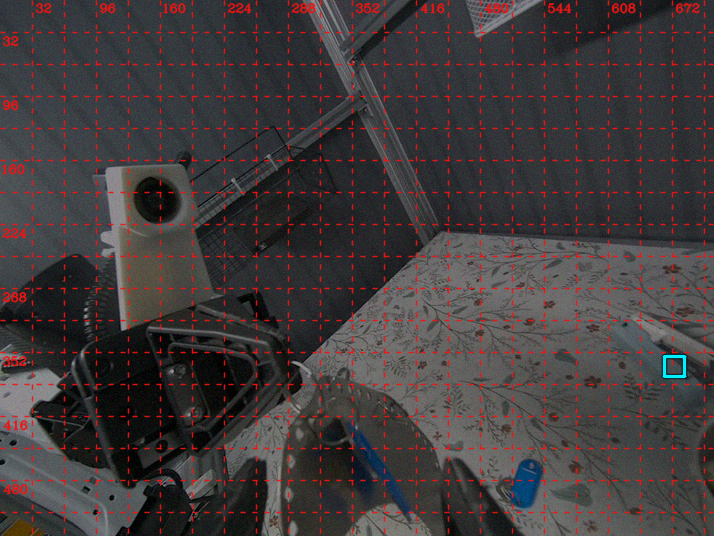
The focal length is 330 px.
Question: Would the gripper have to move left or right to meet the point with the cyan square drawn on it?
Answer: right

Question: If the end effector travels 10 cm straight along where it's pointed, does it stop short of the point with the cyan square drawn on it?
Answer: yes

